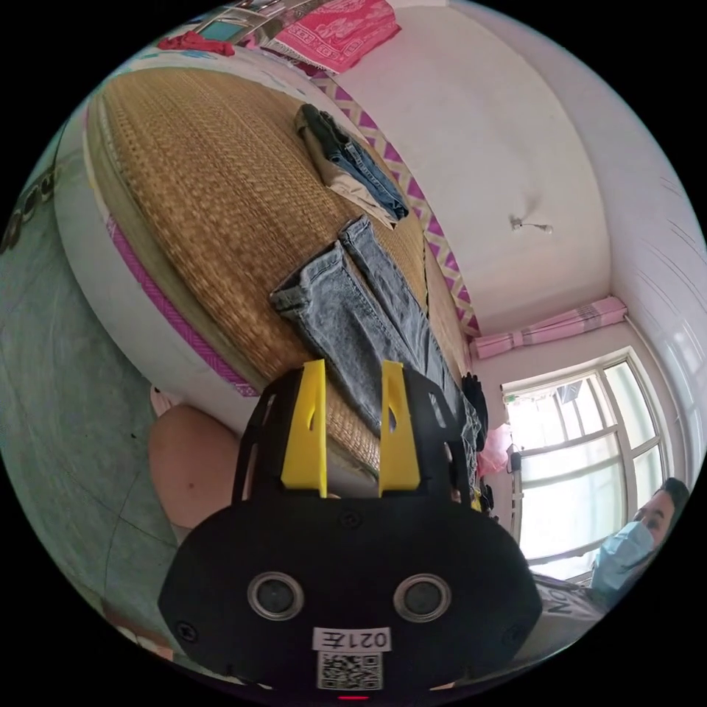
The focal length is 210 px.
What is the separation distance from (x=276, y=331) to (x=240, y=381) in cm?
7.5

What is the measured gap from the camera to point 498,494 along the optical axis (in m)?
1.668

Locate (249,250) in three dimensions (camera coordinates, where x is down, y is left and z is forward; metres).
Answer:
(-0.142, 0.139, 0.226)

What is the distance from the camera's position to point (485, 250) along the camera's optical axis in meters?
2.250

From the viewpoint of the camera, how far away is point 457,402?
1083 mm

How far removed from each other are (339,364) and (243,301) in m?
0.155

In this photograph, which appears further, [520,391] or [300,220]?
[520,391]

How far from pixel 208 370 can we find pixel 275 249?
191 mm

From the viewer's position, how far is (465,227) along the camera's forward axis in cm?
213.9

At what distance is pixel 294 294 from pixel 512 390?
10.618ft

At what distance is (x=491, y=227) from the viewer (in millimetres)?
1995

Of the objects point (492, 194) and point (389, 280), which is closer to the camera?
point (389, 280)

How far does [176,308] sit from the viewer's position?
0.171 meters

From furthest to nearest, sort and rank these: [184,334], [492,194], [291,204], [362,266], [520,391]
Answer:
[520,391] → [492,194] → [362,266] → [291,204] → [184,334]

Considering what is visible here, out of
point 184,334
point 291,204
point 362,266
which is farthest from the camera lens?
point 362,266

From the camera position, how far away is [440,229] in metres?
2.239

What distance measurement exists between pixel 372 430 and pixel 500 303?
335.5 cm

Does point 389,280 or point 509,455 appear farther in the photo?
point 509,455

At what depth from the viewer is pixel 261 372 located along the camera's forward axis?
21.3cm

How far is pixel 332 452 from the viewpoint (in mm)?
293

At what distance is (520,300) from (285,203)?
349.8cm

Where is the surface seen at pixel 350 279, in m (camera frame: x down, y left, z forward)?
(-0.149, 0.013, 0.370)

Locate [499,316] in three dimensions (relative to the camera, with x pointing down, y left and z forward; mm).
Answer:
(-696, -2290, 2828)
